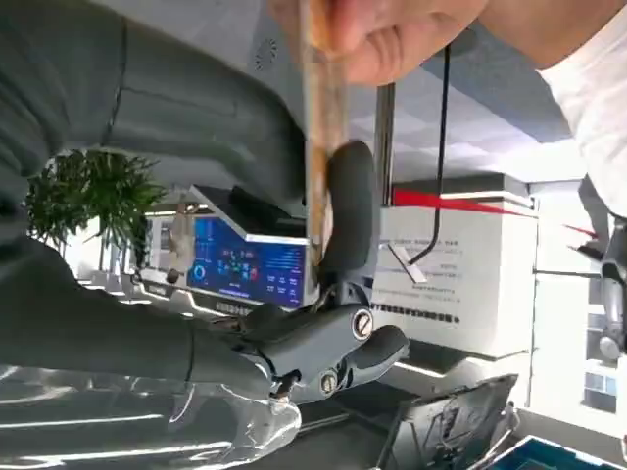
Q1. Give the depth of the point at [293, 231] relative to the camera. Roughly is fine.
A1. About 3 ft.

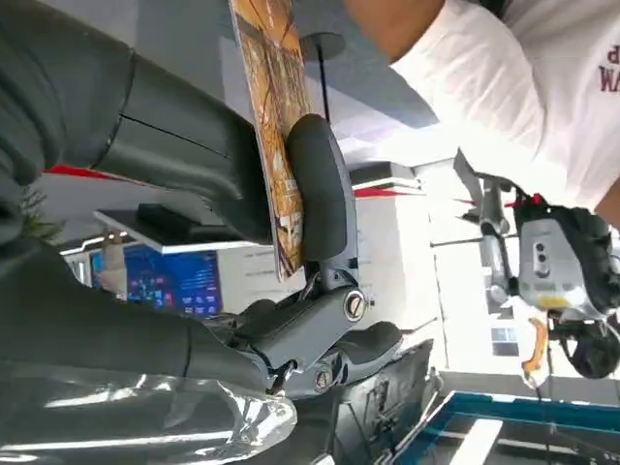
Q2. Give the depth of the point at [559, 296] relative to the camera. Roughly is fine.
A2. About 5 ft.

